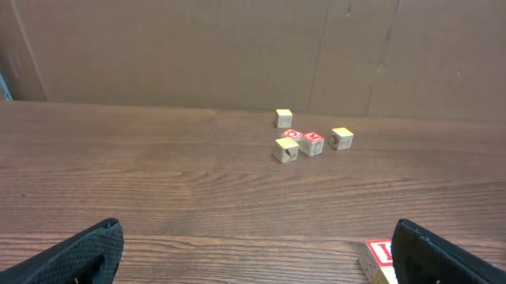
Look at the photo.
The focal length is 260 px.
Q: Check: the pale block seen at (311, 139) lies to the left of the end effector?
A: nope
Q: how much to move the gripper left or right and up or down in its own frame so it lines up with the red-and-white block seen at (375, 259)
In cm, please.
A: right: 11.9 cm and down: 14.0 cm
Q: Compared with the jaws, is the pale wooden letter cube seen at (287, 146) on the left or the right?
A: right
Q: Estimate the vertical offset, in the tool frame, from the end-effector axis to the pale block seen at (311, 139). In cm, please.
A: down: 12.1 cm
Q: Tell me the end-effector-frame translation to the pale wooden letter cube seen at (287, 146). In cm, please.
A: right: 5.5 cm, down: 12.1 cm and forward: 30.9 cm
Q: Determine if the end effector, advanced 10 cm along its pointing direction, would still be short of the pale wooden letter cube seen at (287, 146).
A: yep
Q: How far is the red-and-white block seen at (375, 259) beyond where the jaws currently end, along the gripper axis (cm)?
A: about 10.3 cm
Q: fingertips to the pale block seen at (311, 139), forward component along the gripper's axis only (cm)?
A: about 33.8 cm
